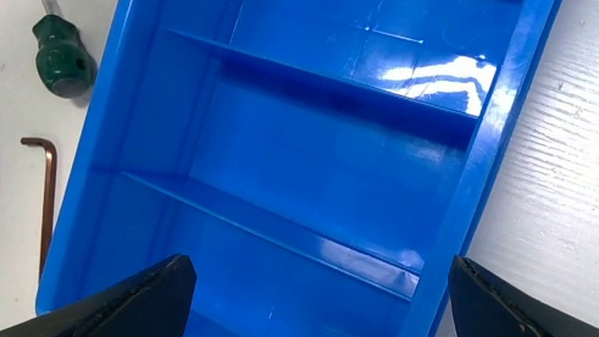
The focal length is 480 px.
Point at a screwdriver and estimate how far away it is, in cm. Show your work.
Pixel: (65, 65)
Opposite edges: (37, 54), (79, 34)
Apparent size = √((79 − 37)² + (54 − 34)²) = 47 px
Real size ≈ 3.4 cm
Depth = focal length × real size / apparent size = 480 × 3.4 / 47 = 34.7 cm
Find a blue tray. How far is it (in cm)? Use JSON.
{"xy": [314, 77], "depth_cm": 24.0}
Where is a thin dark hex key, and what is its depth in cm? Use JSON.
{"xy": [35, 142], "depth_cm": 37.4}
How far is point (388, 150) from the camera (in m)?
0.270
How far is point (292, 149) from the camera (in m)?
0.292
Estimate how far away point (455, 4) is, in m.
0.257
